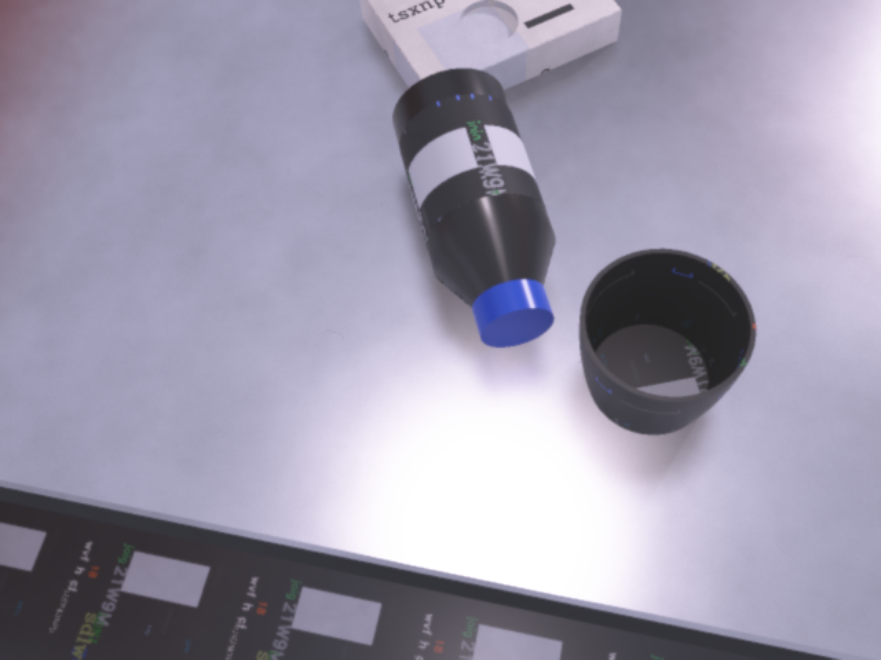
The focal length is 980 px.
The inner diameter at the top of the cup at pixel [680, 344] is 5.9 cm.
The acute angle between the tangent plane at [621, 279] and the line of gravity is 5 deg.
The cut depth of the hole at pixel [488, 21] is 0.4 cm.
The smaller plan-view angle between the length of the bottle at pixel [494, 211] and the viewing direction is 9 deg.
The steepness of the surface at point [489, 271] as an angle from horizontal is 37 deg.
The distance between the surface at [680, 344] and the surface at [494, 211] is 9.6 cm.
